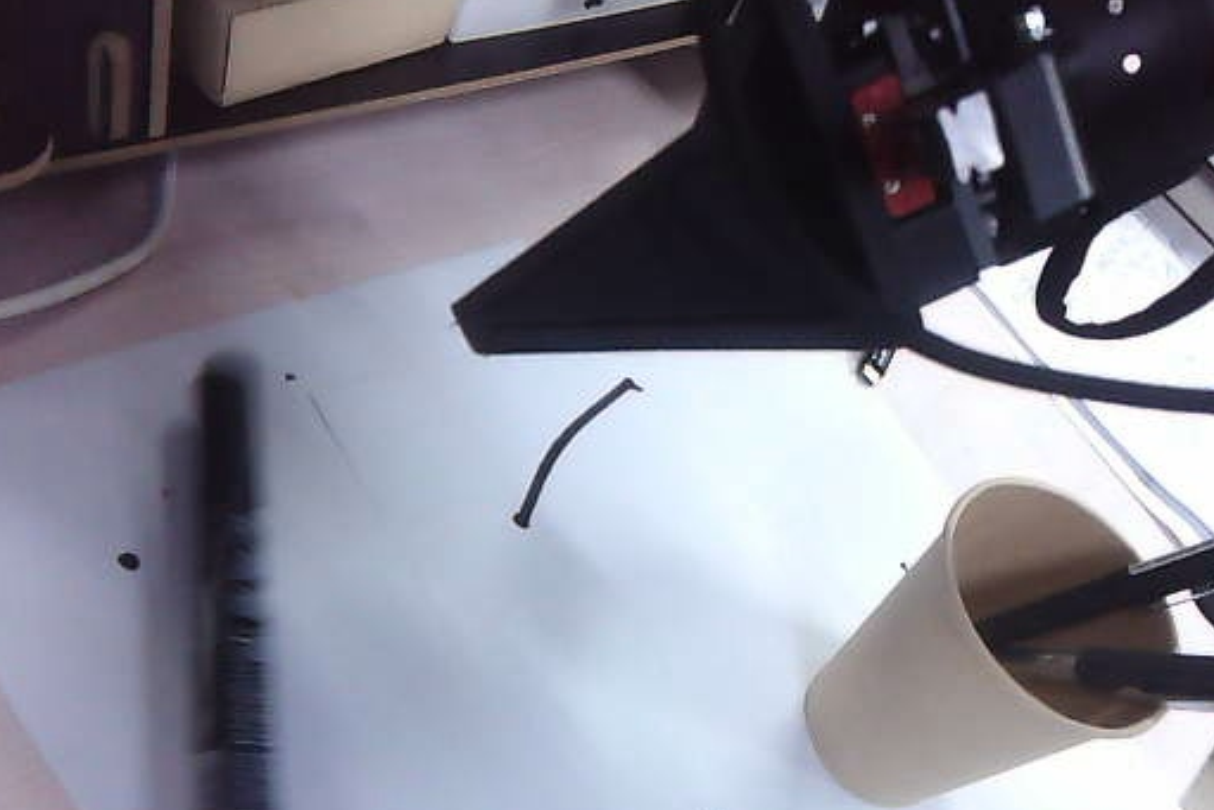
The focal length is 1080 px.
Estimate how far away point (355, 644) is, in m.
0.292
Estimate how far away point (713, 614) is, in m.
0.348
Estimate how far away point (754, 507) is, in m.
0.379
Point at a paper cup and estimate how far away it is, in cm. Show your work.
Position in the image: (918, 713)
Opposite edges: (940, 538), (1010, 767)
Span in pixels = sqrt((1010 - 940)^2 + (767 - 538)^2) = 239 px
True span ≈ 6.6 cm
Distance = focal length * true span / span in pixels = 1080 * 6.6 / 239 = 29.8 cm
